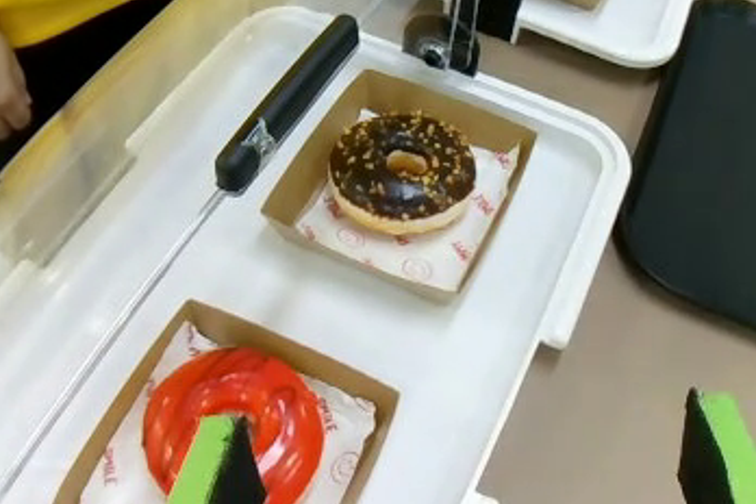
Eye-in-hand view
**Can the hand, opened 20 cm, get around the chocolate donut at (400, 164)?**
yes

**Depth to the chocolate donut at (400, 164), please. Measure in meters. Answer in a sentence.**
The camera sees the chocolate donut at (400, 164) at a depth of 0.50 m.

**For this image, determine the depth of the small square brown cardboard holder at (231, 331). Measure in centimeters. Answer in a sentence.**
The z-distance from the camera to the small square brown cardboard holder at (231, 331) is 42 cm.

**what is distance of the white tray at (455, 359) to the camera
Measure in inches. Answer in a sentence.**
The white tray at (455, 359) sits 18 in from the camera.

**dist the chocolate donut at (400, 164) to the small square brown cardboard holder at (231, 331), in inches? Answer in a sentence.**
The estimated distance from the small square brown cardboard holder at (231, 331) to the chocolate donut at (400, 164) is 6 in.

